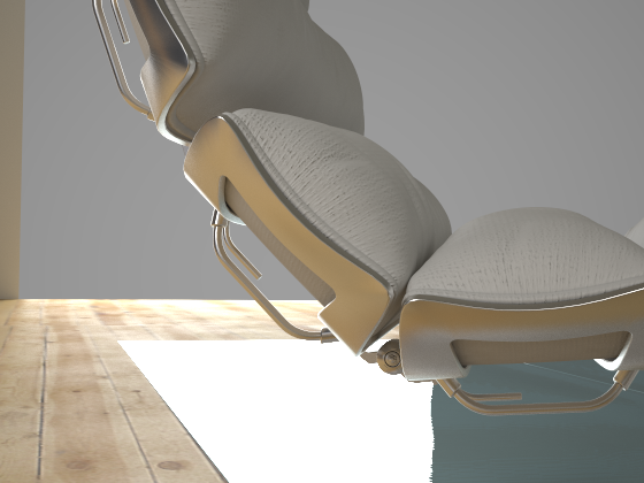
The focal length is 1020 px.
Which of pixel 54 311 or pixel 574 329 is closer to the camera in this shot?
pixel 574 329

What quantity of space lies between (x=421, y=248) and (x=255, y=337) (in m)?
3.13

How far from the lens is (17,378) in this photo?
2.41 metres

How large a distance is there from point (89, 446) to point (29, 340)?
1828mm

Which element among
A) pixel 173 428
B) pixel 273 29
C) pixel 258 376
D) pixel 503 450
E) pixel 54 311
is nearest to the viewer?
pixel 273 29

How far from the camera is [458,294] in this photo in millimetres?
462

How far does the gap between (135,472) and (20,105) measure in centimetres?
475

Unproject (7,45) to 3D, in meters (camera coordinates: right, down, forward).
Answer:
(-1.81, -1.13, 5.81)

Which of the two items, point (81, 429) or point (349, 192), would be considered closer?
point (349, 192)

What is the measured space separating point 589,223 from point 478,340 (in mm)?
80

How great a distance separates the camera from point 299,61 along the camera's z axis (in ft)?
2.02

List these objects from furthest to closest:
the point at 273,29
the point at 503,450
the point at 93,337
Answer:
1. the point at 93,337
2. the point at 503,450
3. the point at 273,29

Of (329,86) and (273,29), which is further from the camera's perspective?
(329,86)

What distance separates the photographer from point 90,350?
3096mm

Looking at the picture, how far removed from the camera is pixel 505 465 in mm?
1550

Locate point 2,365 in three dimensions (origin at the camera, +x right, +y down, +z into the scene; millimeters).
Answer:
(-843, 327, 2675)

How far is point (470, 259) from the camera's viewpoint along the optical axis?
1.55 ft

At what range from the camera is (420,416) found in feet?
6.49

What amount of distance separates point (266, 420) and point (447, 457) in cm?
43

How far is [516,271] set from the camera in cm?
47

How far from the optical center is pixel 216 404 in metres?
2.08

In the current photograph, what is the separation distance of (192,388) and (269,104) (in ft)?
5.78

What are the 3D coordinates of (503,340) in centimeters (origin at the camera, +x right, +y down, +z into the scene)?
(8, 5, 47)
